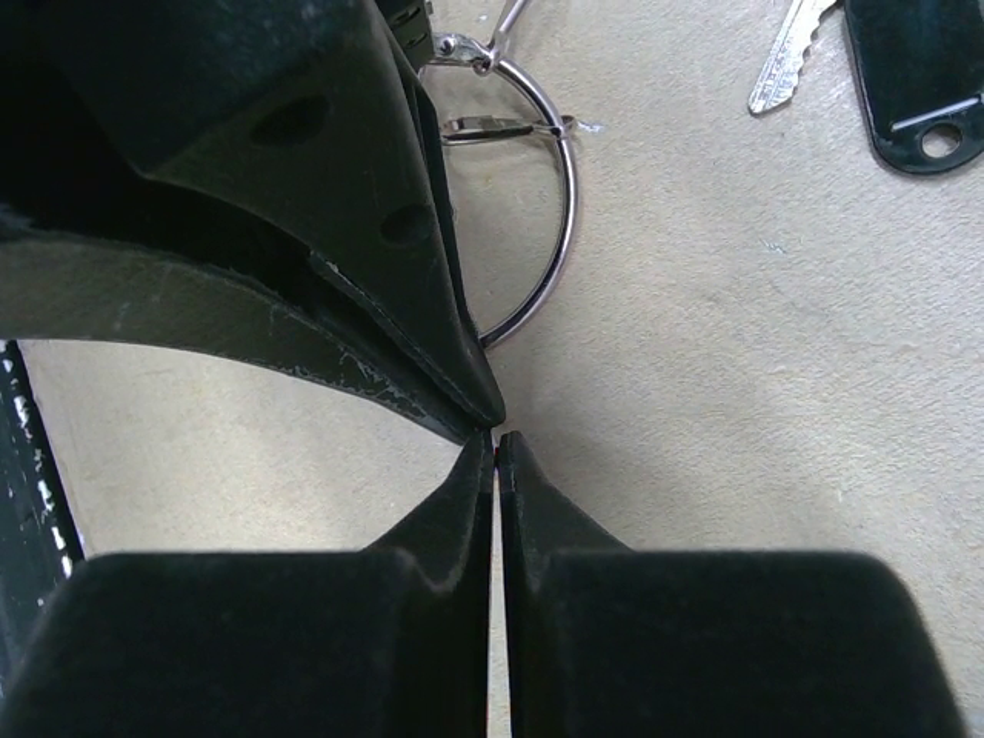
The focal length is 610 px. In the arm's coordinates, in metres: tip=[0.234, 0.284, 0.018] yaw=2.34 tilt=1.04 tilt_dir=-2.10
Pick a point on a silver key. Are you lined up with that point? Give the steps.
Silver key: at (777, 83)
Spot straight below the gripper: (511, 440)
Error right in the image ≈ 0.067 m
Error up in the image ≈ 0.080 m
Image right, in the arm's axes = (cos(yaw), sin(yaw)) = (cos(2.34), sin(2.34)) = (-0.696, 0.718)
Image up, in the arm's axes = (-sin(yaw), cos(yaw)) = (-0.718, -0.696)
Move = error right × image right + error up × image up = 0.067 × (-0.696, 0.718) + 0.080 × (-0.718, -0.696) = (-0.104, -0.008) m
Target = tip + move = (0.234, 0.284) + (-0.104, -0.008) = (0.130, 0.276) m
Length of the move = √((-0.104)² + (-0.008)²) = 0.104 m
Lined up (within 0.02 m)? 0.104 ≥ 0.02, so no
